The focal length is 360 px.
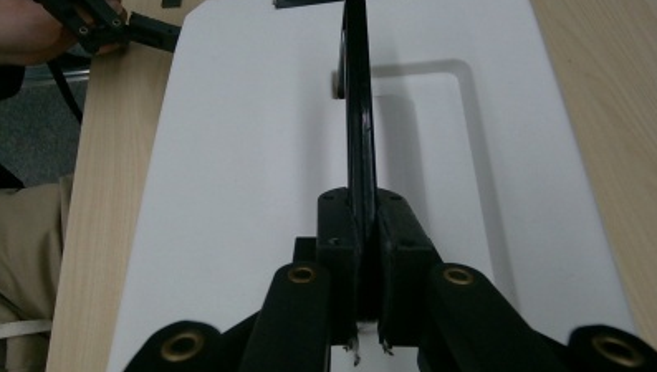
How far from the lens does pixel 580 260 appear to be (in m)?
0.14

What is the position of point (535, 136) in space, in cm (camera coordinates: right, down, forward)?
(8.9, -2.1, 15.6)

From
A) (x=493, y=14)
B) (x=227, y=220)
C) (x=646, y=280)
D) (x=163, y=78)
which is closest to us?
(x=227, y=220)

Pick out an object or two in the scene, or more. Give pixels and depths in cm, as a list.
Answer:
- lid (245,197): 16.4 cm

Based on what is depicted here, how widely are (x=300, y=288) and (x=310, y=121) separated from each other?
119 millimetres

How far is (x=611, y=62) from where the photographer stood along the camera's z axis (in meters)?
0.34

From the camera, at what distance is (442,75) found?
179 millimetres

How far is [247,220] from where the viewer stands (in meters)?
0.16

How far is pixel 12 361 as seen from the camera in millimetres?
330

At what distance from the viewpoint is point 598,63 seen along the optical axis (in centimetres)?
34.4

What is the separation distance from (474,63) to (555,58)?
9.32 inches

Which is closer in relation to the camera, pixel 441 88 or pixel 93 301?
pixel 441 88

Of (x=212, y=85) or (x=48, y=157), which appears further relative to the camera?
(x=48, y=157)

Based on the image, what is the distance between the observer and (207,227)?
162mm

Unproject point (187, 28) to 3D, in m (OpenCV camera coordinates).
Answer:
(-0.081, -0.090, 0.205)

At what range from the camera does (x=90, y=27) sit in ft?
0.82

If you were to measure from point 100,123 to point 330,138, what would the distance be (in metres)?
0.28

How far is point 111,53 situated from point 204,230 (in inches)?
12.39
